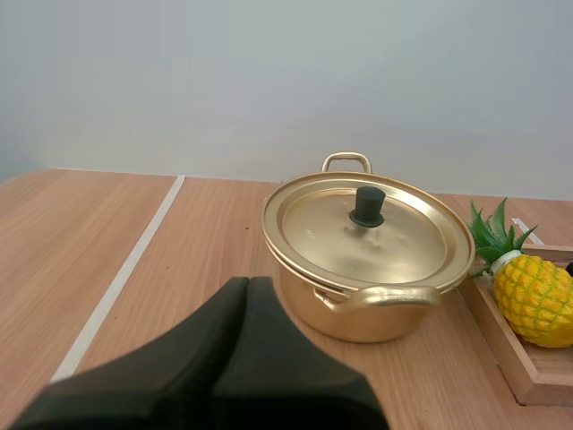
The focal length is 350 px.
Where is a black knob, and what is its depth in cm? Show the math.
Pixel: (367, 205)
Edges: (365, 226), (368, 186)
Span in pixels = sqrt((368 - 365)**2 + (226 - 186)**2) = 40 px
Real span ~ 3.3 cm
Distance from the camera = focal length * real span / span in pixels = 350 * 3.3 / 40 = 28.9 cm
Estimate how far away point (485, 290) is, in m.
0.30
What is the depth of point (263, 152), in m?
0.47
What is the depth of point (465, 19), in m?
0.38
